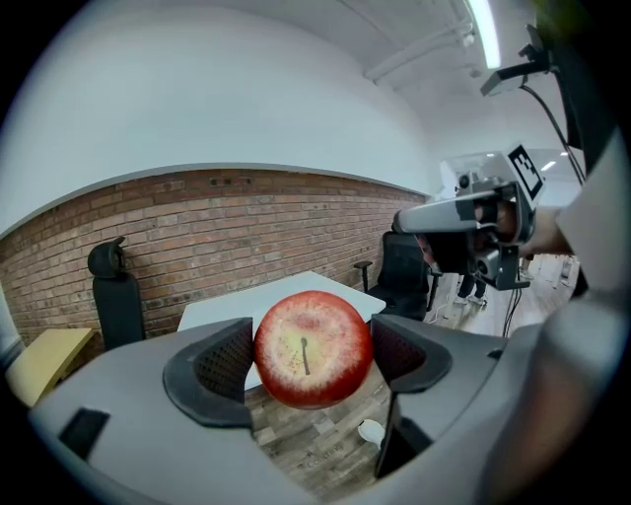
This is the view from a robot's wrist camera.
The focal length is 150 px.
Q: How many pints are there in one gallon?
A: Eight pints
Q: Tell me the distance between the apple at pixel (312, 348) and the worktop at pixel (213, 314). In m, please. Reply in plain English.
A: They're about 0.692m apart.
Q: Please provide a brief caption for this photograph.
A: Gripper holding fruit in a brick-walled room
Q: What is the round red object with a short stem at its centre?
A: An apple
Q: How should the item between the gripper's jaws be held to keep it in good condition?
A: It should be held gently but securely, as squeezing too hard could bruise it.
